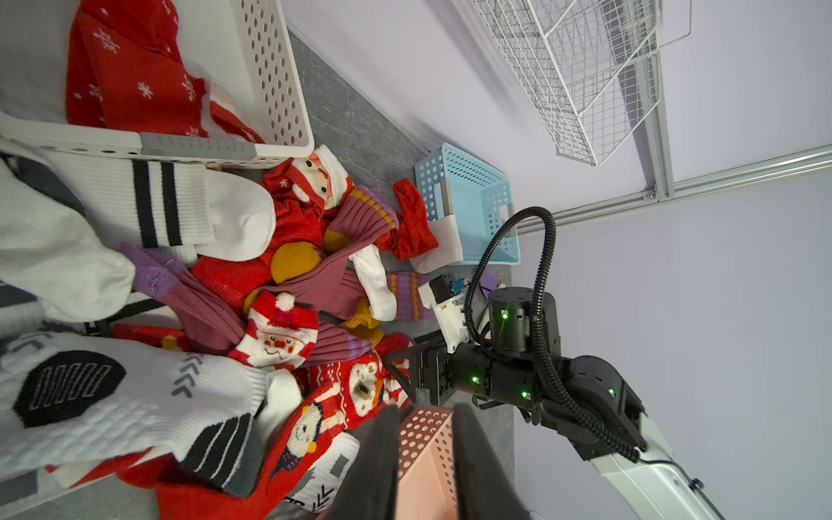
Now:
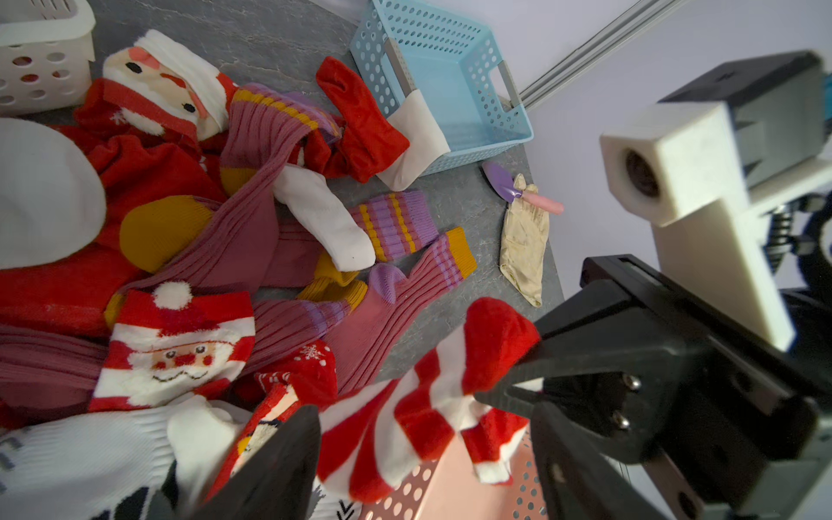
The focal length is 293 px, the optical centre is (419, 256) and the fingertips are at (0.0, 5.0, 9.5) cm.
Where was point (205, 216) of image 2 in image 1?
[317, 260]
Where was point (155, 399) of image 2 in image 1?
[258, 363]
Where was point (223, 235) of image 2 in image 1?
[321, 275]
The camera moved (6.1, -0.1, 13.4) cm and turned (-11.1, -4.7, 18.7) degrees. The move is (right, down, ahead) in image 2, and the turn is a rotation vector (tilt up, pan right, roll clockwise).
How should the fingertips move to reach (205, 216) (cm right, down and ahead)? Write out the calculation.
Match in image 1: (317, 260)
Lens distortion: small
Corrected for the turn = (317, 260) rotated by (11.1, 4.7, -18.7) degrees = (340, 233)
Shift in x = 340 - 205 = 135 px
Pixels from centre = 340 - 419 = -79 px
Depth = (focal length * move right - pixels from centre * move ahead) / shift = (293 * 6.1 - (-79) * 13.4) / 135 = (1787.3 - (-1058.6)) / 135 = 2845.9 / 135 = 21.1 cm
Right of the camera: about -15.5 cm
Down from the camera: about -2.7 cm
Offset = (right, down, depth) - fingertips = (-15.5, -2.7, 21.1) - (0.0, 5.0, 9.5) = (-15.5, -7.7, 11.6) cm
Between the fingers? no
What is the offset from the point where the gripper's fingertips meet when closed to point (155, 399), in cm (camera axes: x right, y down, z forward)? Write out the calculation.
Match in image 1: (258, 363)
Lens distortion: small
Corrected for the turn = (258, 363) rotated by (11.1, 4.7, -18.7) degrees = (326, 338)
Shift in x = 326 - 155 = 171 px
Pixels from centre = 326 - 419 = -93 px
Depth = (focal length * move right - pixels from centre * move ahead) / shift = (293 * 6.1 - (-93) * 13.4) / 171 = (1787.3 - (-1246.2)) / 171 = 3033.5 / 171 = 17.7 cm
Right of the camera: about -16.0 cm
Down from the camera: about 8.2 cm
Offset = (right, down, depth) - fingertips = (-16.0, 8.2, 17.7) - (0.0, 5.0, 9.5) = (-16.0, 3.2, 8.2) cm
Between the fingers? no
